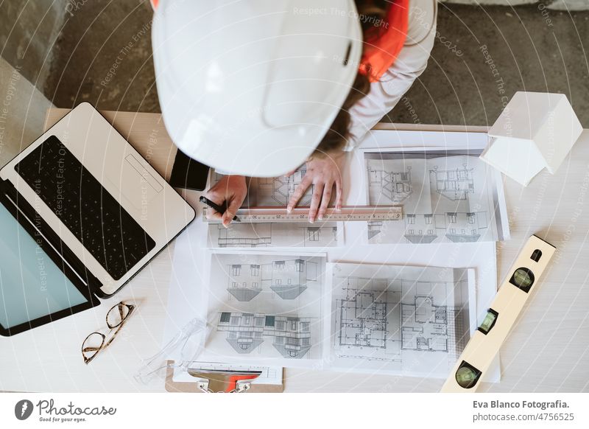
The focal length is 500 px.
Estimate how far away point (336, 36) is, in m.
0.54
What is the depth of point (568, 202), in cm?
101.1
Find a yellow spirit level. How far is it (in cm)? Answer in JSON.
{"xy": [500, 316], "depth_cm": 96.8}
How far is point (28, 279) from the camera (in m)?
0.94
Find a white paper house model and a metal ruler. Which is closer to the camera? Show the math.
White paper house model: at (531, 135), depth ≈ 91.9 cm
Metal ruler: at (304, 214), depth ≈ 102.4 cm
Compare the depths: 91.9 < 102.4
Closer: white paper house model
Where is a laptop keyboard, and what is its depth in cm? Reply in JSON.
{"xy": [85, 206], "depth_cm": 99.0}
